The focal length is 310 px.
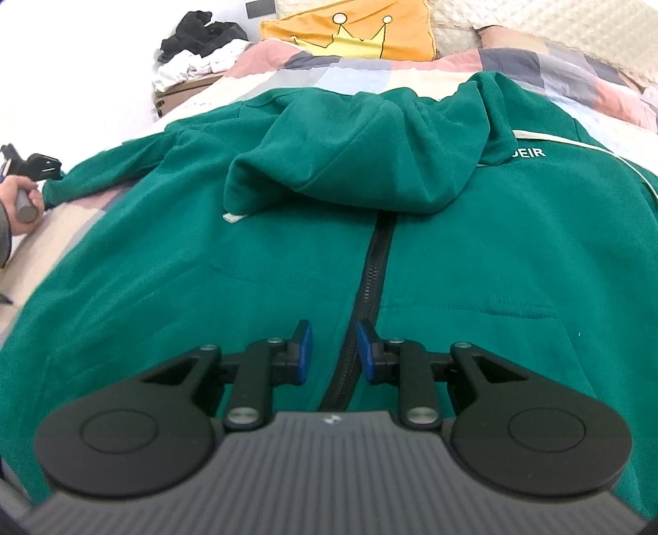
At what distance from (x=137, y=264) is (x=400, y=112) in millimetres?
240

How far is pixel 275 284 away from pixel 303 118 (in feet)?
0.45

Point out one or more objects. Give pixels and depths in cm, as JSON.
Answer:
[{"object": "large green zip hoodie", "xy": [255, 263], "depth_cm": 21.2}, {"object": "yellow crown pillow", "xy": [357, 29], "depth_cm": 76.5}, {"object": "patchwork quilt", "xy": [329, 69], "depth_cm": 68.0}]

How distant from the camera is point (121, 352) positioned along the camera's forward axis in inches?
5.98

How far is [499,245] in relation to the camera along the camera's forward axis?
0.20 meters

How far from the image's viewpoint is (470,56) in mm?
629

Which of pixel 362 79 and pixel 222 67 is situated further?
pixel 222 67

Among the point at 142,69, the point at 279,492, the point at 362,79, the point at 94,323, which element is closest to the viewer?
the point at 279,492

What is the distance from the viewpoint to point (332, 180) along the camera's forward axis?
0.21 m

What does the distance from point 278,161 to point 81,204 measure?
0.38 meters

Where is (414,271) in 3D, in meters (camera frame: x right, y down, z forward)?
(0.052, 0.011, 0.195)

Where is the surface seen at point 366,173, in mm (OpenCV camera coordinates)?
(21, -56, 204)

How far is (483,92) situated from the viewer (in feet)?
1.02

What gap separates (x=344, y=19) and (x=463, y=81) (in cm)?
50.0

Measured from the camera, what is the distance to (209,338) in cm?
16.6

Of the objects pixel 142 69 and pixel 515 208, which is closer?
pixel 515 208

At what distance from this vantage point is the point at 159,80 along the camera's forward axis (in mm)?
913

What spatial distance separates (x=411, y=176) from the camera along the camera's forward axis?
0.21 meters
